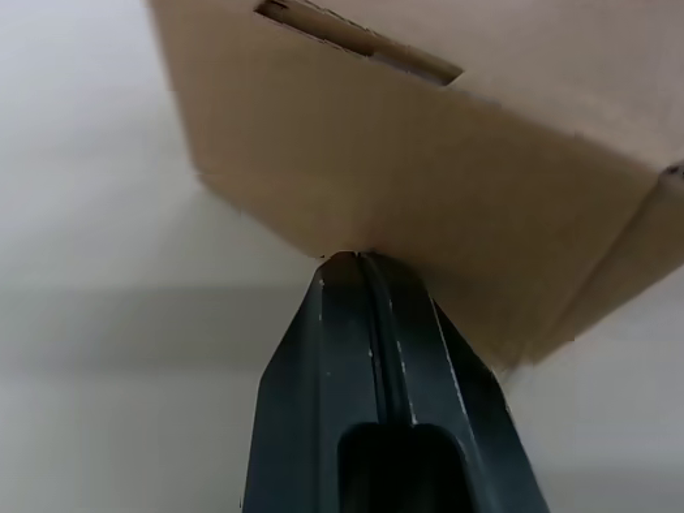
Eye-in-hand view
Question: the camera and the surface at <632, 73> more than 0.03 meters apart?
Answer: Yes

